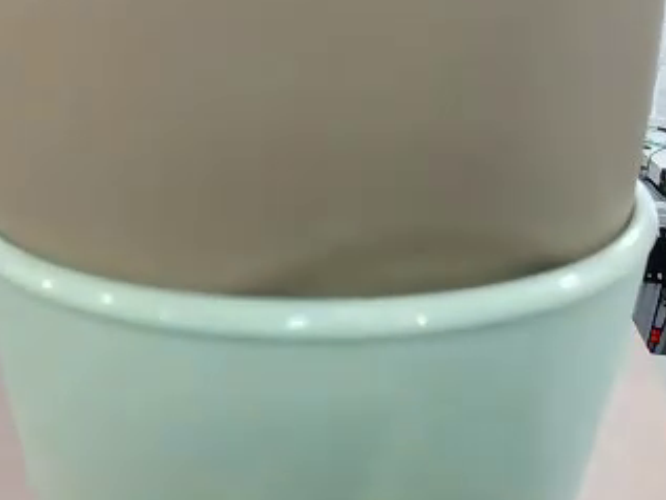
The depth at the surface at (x=557, y=400) is 68mm.
The distance from the camera to the surface at (x=70, y=335) is 60mm.
The distance between the lens and the surface at (x=467, y=141) is 54mm.
Seen from the camera, the surface at (x=551, y=467) lies at a depth of 73mm.
The z-distance from the camera to the surface at (x=467, y=431) is 64mm.
The picture puts the surface at (x=362, y=461) at a depth of 62mm.
The range from the camera to the surface at (x=293, y=389) is 58mm.
